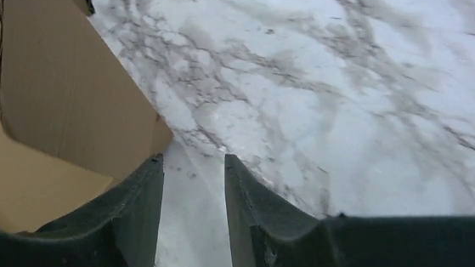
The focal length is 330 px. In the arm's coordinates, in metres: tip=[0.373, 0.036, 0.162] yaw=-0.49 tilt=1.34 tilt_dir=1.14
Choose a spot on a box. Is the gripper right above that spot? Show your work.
Box: at (42, 120)
Spot straight below the gripper: (242, 219)
Error right in the image ≈ -0.042 m
Error up in the image ≈ 0.004 m
Image right, in the arm's axes = (cos(yaw), sin(yaw)) = (cos(-0.49), sin(-0.49)) = (0.882, -0.471)
Image up, in the arm's axes = (-sin(yaw), cos(yaw)) = (0.471, 0.882)
Move = error right · image right + error up · image up = -0.042 · (0.882, -0.471) + 0.004 · (0.471, 0.882) = (-0.035, 0.023) m
Target = tip + move = (0.373, 0.036) + (-0.035, 0.023) = (0.338, 0.059) m
Length of the move = √((-0.035)² + 0.023²) = 0.042 m
Lined up (within 0.02 m)? 0.042 ≥ 0.02, so no
